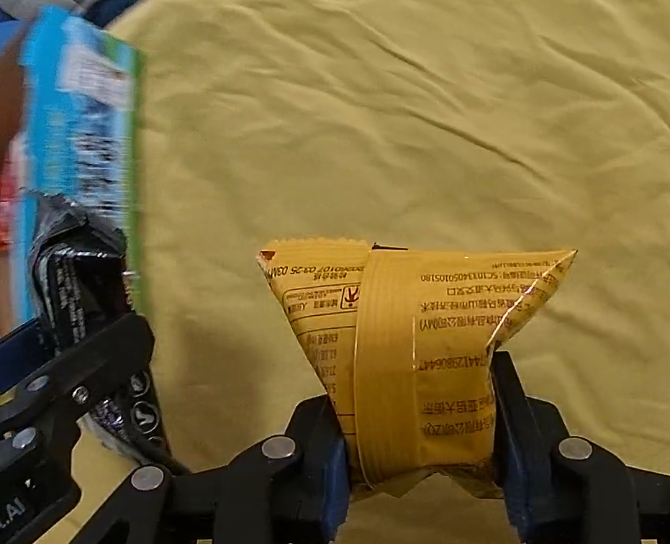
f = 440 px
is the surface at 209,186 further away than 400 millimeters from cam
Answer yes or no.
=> No.
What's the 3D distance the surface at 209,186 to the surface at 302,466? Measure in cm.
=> The real-world distance between the surface at 209,186 and the surface at 302,466 is approximately 24.5 centimeters.
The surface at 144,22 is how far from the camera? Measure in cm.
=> Along the camera's viewing axis, the surface at 144,22 is 32.3 centimeters out.
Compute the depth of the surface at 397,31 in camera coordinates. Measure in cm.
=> The surface at 397,31 sits 23.6 centimeters from the camera.
